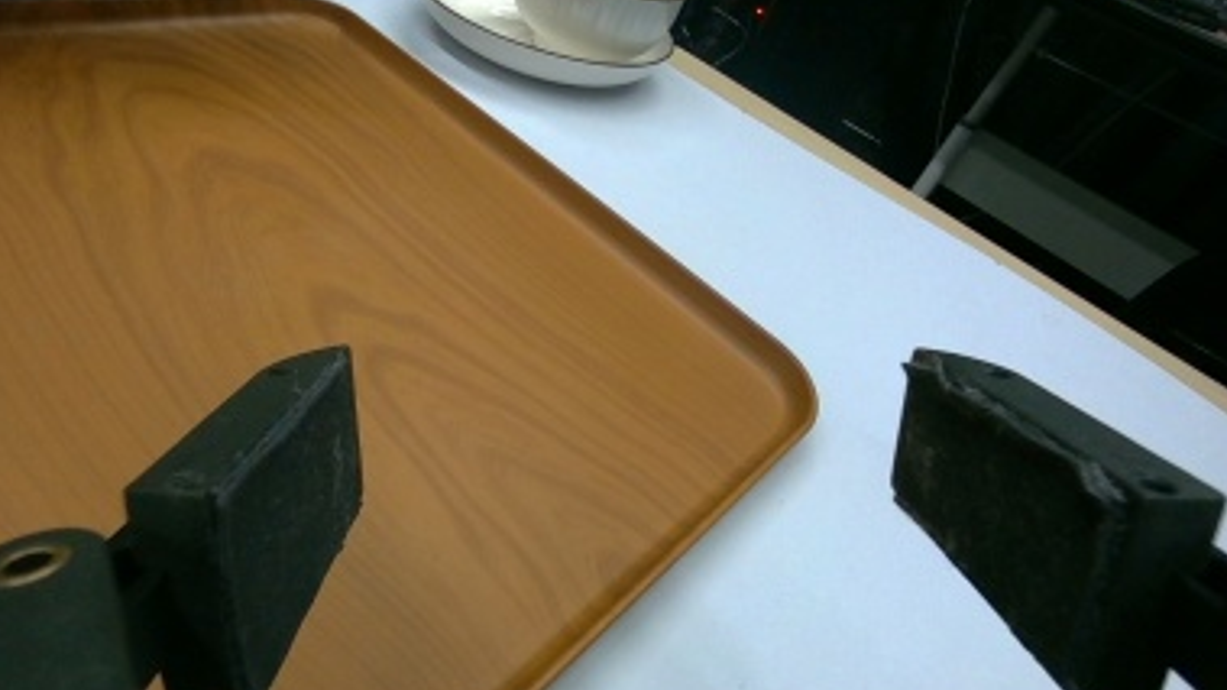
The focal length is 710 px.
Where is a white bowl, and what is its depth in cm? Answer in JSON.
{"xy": [600, 17], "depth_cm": 41.0}
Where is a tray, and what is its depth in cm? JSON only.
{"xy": [205, 195], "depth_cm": 27.4}
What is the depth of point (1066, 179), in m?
1.399
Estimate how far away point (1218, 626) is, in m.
0.062
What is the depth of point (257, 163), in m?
0.298
